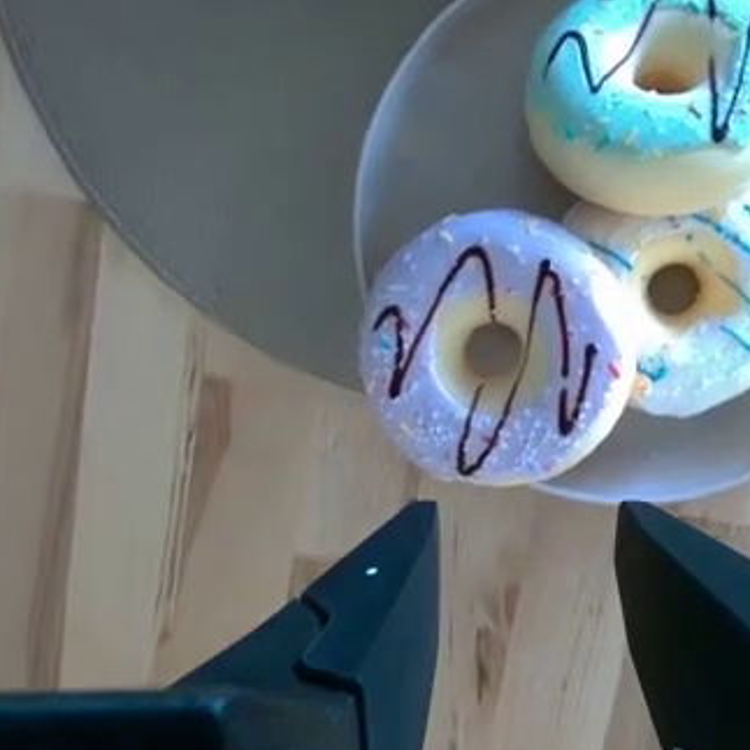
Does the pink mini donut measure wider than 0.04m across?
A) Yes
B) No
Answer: A) Yes
